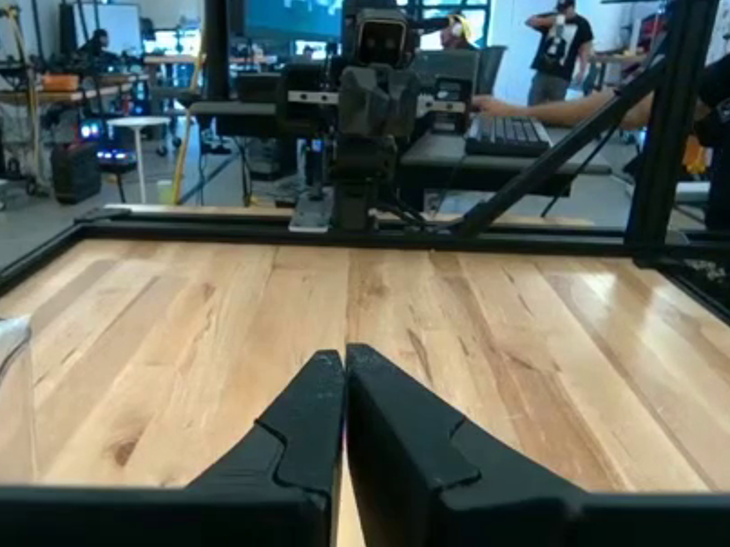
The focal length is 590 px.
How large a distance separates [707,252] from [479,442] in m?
0.814

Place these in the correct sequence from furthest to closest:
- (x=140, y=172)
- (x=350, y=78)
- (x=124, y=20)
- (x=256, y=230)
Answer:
(x=124, y=20) > (x=140, y=172) > (x=256, y=230) > (x=350, y=78)

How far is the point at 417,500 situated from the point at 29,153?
16.327 ft

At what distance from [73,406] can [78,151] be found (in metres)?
4.106

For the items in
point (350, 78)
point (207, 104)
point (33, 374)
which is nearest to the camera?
point (33, 374)

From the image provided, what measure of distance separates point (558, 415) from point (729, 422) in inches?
4.63

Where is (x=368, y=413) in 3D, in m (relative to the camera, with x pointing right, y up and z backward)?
(0.000, -0.021, -0.087)

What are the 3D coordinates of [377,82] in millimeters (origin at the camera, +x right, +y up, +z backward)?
(10, 181, -561)

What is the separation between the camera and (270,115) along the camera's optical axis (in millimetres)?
1134

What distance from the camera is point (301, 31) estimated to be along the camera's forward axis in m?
1.155

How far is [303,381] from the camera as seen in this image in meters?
0.086

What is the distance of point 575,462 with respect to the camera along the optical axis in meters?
0.394

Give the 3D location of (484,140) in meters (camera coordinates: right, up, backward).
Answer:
(0.217, 0.248, -1.127)

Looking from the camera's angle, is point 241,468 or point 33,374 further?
point 33,374

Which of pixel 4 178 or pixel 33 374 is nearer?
pixel 33 374

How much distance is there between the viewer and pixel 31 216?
3625 millimetres

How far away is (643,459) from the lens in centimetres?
40.3

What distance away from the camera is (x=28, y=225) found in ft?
11.348

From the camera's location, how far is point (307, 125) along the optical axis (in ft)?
1.912

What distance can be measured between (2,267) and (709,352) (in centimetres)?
70.7

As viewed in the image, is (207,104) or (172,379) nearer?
(172,379)

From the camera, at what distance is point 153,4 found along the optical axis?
485.5cm

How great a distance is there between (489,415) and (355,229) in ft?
1.267
